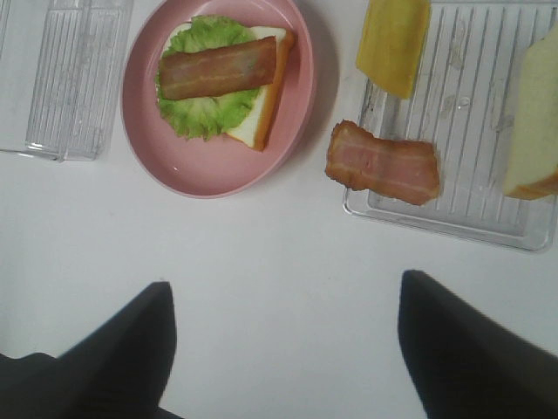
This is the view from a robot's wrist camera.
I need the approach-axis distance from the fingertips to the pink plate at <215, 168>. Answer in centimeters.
Around 29.5 centimeters to go.
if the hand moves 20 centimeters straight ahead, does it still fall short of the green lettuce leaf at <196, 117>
yes
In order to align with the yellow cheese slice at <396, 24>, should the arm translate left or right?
Looks like right.
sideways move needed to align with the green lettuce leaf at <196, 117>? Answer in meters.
About 0.070 meters left.
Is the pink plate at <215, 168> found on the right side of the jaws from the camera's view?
no
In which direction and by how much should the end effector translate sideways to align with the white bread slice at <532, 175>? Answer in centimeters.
From here, 14.8 centimeters right.
